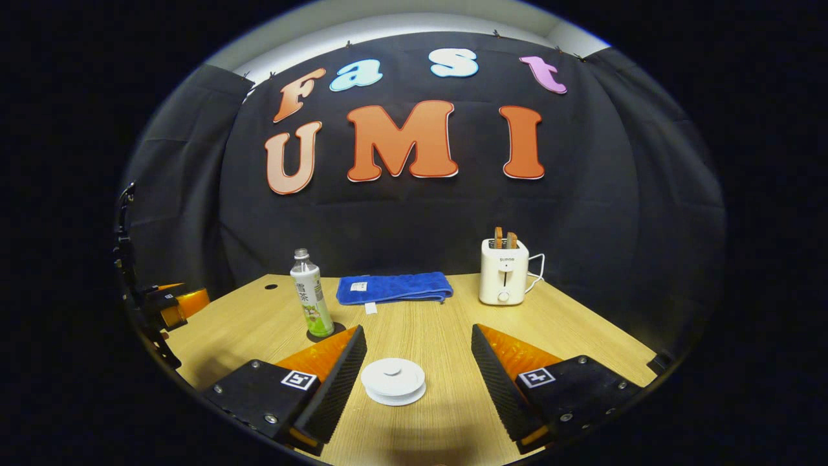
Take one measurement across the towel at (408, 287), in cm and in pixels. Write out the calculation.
Real span ≈ 35.4 cm
Endpoints: (337, 290), (450, 286)
Apparent span = √((450 - 337)² + (290 - 286)²) = 113 px
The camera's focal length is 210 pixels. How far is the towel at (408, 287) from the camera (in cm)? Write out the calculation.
Distance = focal length · real span / apparent span = 210 · 35.4 / 113 = 65.8 cm
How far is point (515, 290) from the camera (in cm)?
48.5
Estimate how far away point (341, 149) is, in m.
0.667
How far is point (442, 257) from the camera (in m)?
0.780
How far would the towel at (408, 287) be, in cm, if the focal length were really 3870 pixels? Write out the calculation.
Distance = focal length · real span / apparent span = 3870 · 35.4 / 113 = 1212.4 cm
